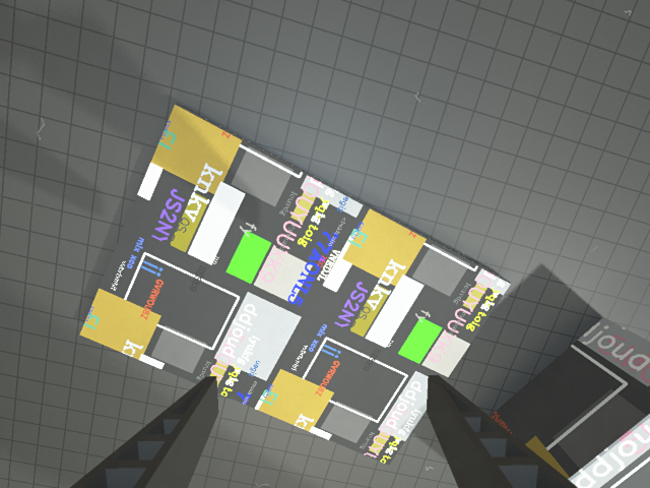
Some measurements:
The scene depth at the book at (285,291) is 19.6 centimeters.
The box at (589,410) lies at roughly 18.7 centimeters from the camera.
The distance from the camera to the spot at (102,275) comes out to 20.0 centimeters.
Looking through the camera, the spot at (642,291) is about 21.5 centimeters away.
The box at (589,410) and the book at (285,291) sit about 17.6 centimeters from each other.
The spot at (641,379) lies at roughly 17.8 centimeters from the camera.
